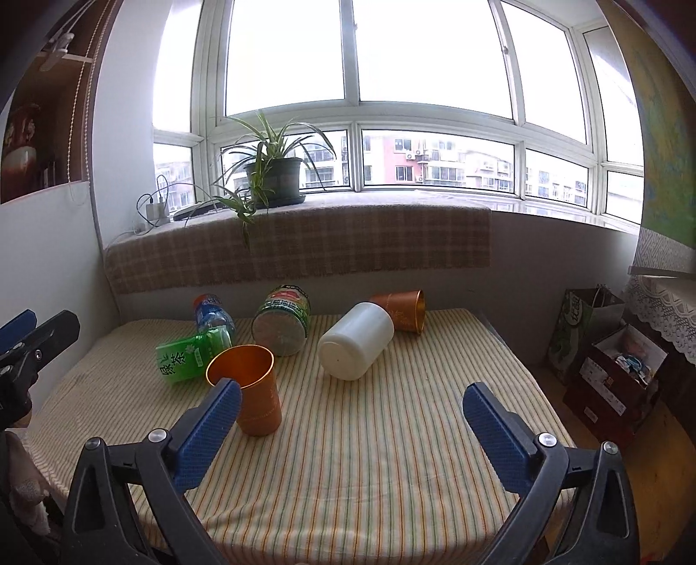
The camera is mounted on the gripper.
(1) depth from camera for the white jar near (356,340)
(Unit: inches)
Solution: 12.8 in.
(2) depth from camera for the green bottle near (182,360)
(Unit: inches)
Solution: 12.4 in.
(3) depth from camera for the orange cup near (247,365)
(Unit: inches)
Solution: 11.1 in.
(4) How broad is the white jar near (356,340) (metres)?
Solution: 0.069 m.
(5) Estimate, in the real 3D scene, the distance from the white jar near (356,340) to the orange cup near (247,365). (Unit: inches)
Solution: 5.2 in.
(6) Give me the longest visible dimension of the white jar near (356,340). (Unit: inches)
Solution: 4.6 in.
